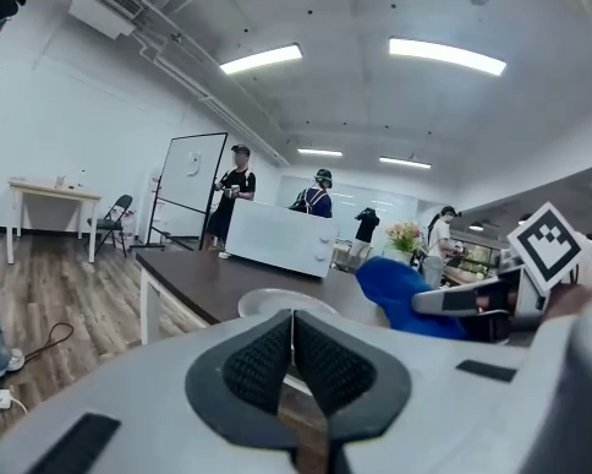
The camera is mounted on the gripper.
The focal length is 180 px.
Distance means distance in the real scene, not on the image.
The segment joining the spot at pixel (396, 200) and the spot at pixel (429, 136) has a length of 191.7 cm.
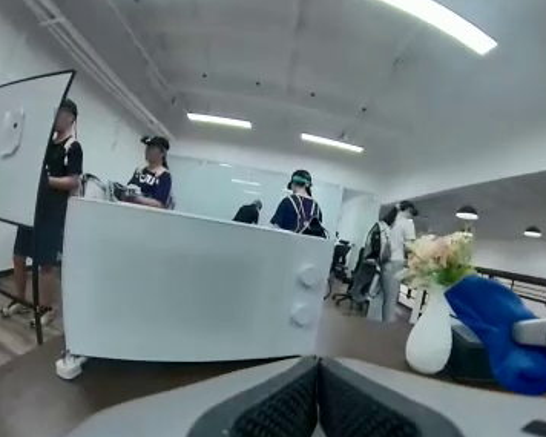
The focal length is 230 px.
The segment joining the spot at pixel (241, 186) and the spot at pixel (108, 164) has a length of 260.2 cm.
